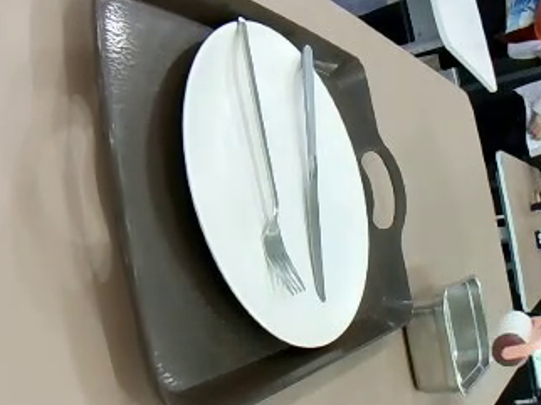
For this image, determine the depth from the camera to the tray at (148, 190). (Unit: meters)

0.363 m

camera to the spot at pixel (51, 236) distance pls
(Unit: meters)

0.299 m

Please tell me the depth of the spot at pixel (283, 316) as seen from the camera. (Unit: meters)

0.427 m

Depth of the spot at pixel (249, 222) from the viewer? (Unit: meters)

0.427 m

